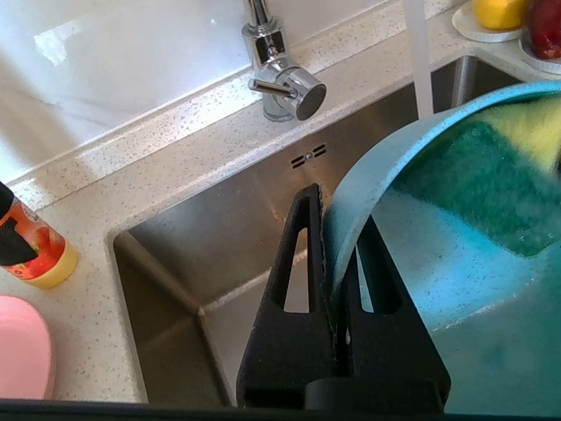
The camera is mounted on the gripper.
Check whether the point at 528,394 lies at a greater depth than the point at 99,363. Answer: No.
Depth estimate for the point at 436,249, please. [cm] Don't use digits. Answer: Fifteen centimetres.
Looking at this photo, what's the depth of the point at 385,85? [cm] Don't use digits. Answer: Forty-six centimetres.
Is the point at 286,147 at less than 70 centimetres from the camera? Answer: Yes.
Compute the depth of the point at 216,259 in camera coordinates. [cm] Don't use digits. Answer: Fifty centimetres.
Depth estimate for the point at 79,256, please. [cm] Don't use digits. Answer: Thirty-nine centimetres.
